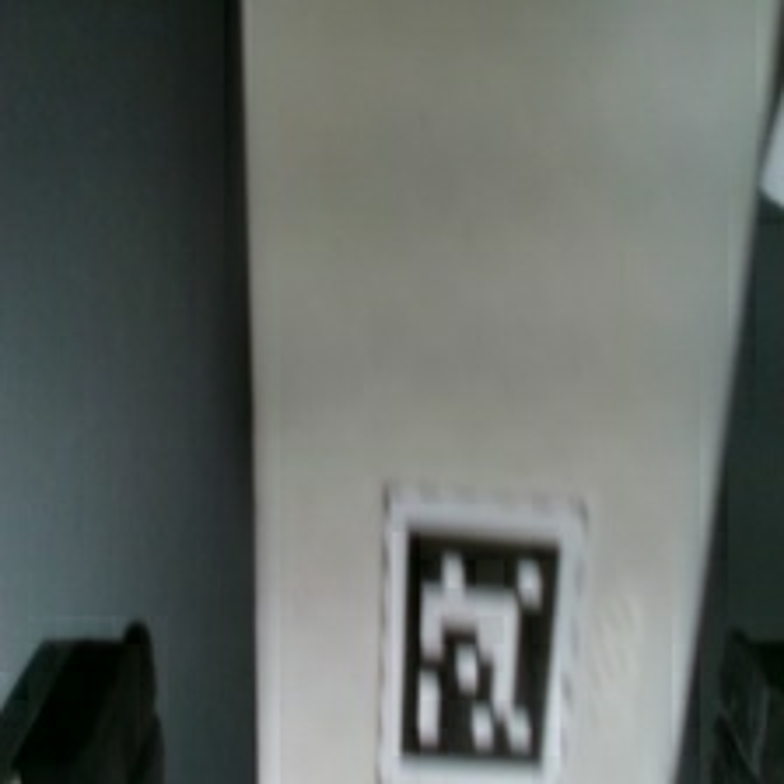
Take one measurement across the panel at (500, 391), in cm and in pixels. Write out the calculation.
Actual size: about 6.0 cm
Edges: (257, 391), (726, 391)
Size in the image = 726 - 257 = 469 px
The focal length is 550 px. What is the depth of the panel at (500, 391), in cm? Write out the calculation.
Distance = focal length * actual size / size in the image = 550 * 6.0 / 469 = 7.0 cm
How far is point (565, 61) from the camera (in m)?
0.065
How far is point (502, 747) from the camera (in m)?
0.079
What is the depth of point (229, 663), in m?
0.111
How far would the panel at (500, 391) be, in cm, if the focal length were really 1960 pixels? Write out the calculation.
Distance = focal length * actual size / size in the image = 1960 * 6.0 / 469 = 25.1 cm
